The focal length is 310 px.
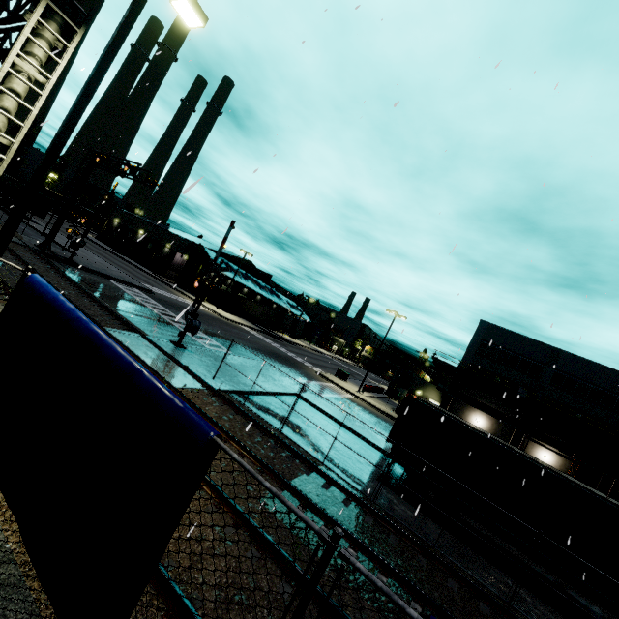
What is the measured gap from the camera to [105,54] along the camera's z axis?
6684 millimetres

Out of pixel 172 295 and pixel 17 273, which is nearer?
pixel 17 273

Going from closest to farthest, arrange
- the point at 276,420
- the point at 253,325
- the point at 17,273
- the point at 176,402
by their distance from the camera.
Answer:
the point at 176,402, the point at 276,420, the point at 17,273, the point at 253,325

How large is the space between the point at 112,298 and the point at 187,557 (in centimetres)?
2050

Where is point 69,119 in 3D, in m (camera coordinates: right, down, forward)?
(-5.13, -4.06, 6.61)

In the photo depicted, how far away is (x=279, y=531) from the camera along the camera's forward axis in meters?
6.63

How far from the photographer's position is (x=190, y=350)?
17.0 m

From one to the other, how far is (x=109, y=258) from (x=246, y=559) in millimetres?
49122

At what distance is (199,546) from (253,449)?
435cm

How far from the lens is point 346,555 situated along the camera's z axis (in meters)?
1.90

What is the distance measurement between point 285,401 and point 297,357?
22.9 m

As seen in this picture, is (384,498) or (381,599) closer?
(381,599)

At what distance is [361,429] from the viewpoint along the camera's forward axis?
18.8m

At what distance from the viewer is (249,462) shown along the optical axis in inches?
340

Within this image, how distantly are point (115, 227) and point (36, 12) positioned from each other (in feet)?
217

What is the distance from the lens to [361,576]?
655 centimetres

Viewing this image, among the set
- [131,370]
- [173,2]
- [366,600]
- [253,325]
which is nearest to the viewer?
[131,370]

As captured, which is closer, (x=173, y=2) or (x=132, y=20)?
(x=132, y=20)

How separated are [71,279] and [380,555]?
854 inches

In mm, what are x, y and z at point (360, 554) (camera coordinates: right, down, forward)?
(1170, 5647, 7129)

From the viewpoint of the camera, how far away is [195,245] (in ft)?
172

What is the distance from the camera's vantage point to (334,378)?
36406 mm

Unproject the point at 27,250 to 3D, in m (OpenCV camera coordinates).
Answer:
(-19.77, -4.10, 21.70)
